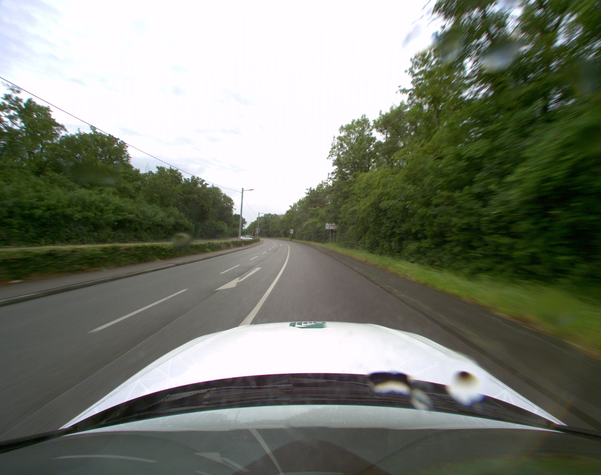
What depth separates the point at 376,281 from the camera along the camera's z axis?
720cm

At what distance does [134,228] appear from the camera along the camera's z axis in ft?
110

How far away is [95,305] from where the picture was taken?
5109mm

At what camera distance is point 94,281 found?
732 cm

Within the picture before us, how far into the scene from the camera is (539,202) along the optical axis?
5.32 metres

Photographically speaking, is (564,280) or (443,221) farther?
(443,221)

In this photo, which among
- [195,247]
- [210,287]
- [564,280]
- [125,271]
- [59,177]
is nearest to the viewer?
[564,280]

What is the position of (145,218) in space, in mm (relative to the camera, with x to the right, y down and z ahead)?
(-25154, -2831, 35628)

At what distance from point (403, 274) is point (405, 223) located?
3.71m

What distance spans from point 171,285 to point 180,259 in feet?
24.5

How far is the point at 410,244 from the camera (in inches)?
444

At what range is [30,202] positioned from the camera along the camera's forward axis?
20285 mm

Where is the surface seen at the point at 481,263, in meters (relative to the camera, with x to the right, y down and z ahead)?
(5.86, 0.90, 7.44)

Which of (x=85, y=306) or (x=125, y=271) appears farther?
(x=125, y=271)

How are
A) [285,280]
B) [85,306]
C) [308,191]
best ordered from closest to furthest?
[85,306]
[285,280]
[308,191]

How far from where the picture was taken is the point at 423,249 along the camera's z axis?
34.1 ft

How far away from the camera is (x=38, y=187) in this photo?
72.1 feet

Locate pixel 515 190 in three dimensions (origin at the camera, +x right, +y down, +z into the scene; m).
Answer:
(4.96, -1.06, 5.29)

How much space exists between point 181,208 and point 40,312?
56.8 metres

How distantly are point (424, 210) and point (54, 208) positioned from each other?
3242cm

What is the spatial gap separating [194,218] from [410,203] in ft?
218

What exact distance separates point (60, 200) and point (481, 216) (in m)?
33.7
